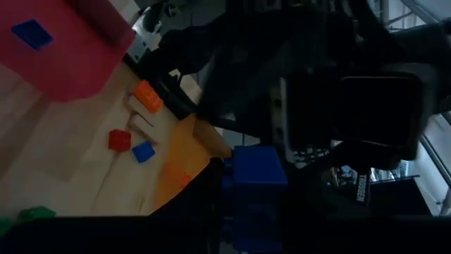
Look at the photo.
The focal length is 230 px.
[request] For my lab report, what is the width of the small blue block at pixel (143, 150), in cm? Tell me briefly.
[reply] It's about 3.5 cm across.
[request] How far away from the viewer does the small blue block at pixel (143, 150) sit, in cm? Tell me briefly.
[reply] It's 43.5 cm away.
